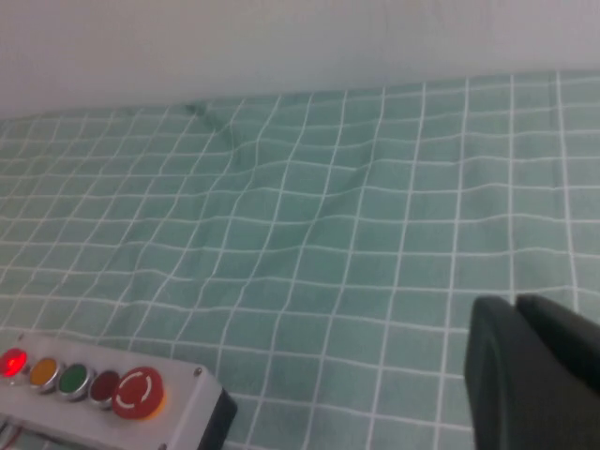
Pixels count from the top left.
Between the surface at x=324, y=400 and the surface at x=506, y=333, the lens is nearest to the surface at x=506, y=333.
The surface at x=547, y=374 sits 7 cm from the camera.
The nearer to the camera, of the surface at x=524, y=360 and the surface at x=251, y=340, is the surface at x=524, y=360.
